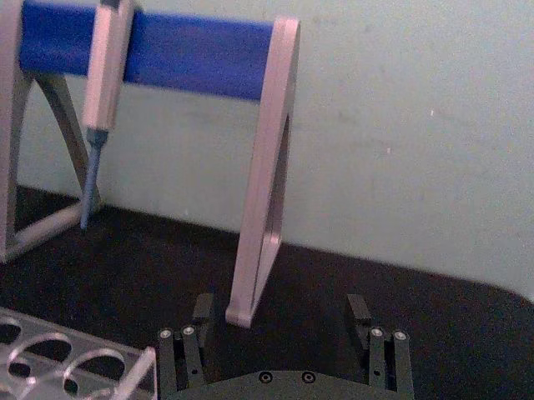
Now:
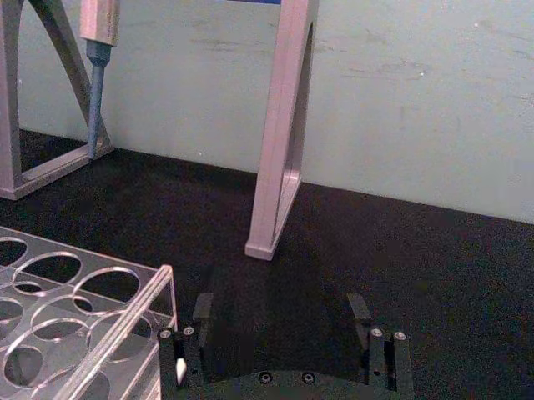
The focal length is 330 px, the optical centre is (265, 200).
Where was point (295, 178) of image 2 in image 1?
[275, 241]
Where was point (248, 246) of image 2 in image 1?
[228, 312]
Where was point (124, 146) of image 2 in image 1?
[114, 204]
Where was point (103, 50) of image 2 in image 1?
[101, 136]
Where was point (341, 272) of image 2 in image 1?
[315, 337]
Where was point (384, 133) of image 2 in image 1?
[357, 200]
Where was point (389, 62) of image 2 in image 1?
[359, 139]
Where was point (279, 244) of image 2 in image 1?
[258, 308]
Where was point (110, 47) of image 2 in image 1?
[108, 133]
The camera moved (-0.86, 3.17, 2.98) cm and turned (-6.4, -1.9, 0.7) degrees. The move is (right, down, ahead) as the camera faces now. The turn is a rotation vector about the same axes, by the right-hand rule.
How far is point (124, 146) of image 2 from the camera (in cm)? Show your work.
In image 1: (114, 204)
Lens distortion: small
With the camera's turn undone = (114, 204) rotated by (6.4, 1.9, -0.7) degrees = (126, 169)
Shift in y = 169 - 146 = 23 px
Pixels from centre = 169 - 200 = -31 px
Depth = (focal length × move down - pixels from centre × move ahead) / shift = (330 × 3.17 - (-31) × 2.98) / 23 = (1046.1 - (-92.38)) / 23 = 1138.48 / 23 = 49.5 cm
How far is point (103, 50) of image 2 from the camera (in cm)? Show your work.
In image 1: (101, 136)
Lens distortion: small
With the camera's turn undone = (101, 136) rotated by (6.4, 1.9, -0.7) degrees = (109, 100)
Shift in y = 100 - 50 = 50 px
Pixels from centre = 100 - 200 = -100 px
Depth = (focal length × move down - pixels from centre × move ahead) / shift = (330 × 3.17 - (-100) × 2.98) / 50 = (1046.1 - (-298)) / 50 = 1344.1 / 50 = 26.9 cm
